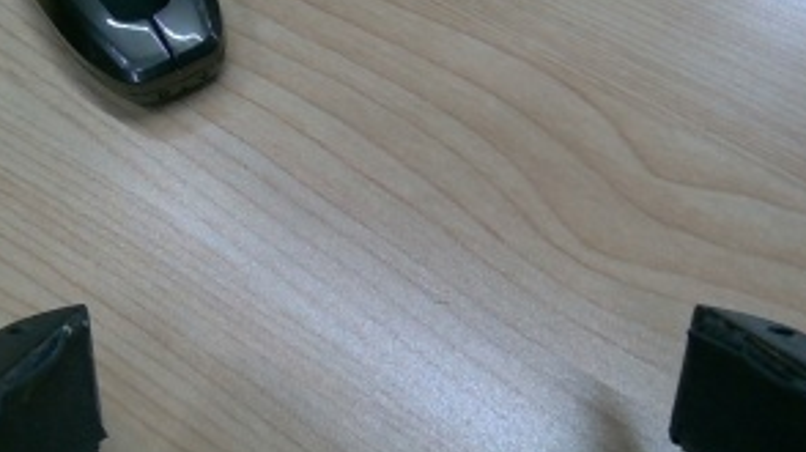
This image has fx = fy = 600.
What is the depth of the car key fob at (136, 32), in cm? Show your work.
Real size ~ 3.9 cm
Edges: (61, 32), (223, 32)
Size in pixels = 223 - 61 = 162 px
Distance from the camera = focal length * real size / size in pixels = 600 * 3.9 / 162 = 14.4 cm
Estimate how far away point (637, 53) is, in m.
0.145
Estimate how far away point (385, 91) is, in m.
0.143
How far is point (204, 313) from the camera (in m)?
0.120
